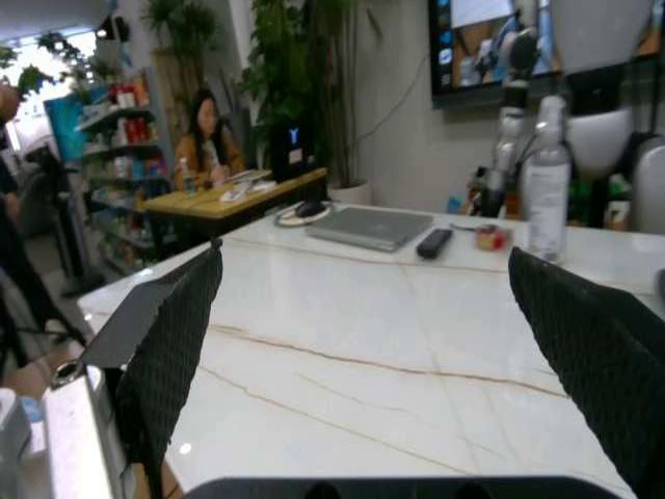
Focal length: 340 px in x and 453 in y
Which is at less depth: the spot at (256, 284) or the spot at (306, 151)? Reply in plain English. Between the spot at (256, 284) and the spot at (306, 151), the one that comes first in depth is the spot at (256, 284).
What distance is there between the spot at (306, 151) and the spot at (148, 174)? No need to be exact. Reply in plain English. Between the spot at (306, 151) and the spot at (148, 174), the distance is 162cm.
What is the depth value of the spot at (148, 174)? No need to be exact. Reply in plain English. Measured from the camera, the spot at (148, 174) is 284cm away.
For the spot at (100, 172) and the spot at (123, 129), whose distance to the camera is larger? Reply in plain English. Checking the spot at (100, 172) against the spot at (123, 129), the farther from the camera turns out to be the spot at (100, 172).
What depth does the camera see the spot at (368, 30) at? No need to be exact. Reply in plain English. The distance from the camera to the spot at (368, 30) is 279cm.
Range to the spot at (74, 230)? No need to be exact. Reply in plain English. Along the camera's viewing axis, the spot at (74, 230) is 345cm out.
